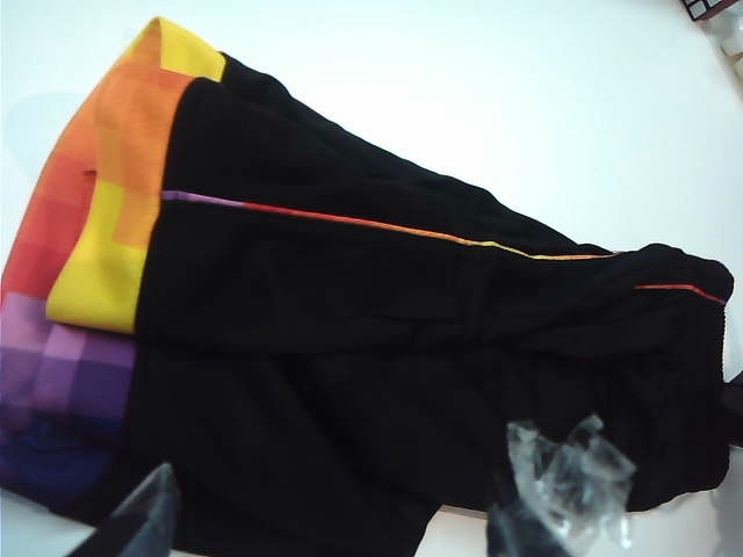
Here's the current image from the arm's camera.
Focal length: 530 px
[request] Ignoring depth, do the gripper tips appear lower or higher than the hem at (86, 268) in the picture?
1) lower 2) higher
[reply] 1)
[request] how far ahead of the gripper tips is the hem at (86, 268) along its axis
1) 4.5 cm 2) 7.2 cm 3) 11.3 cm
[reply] 3)
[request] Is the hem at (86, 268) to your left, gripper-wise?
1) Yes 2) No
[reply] 1)
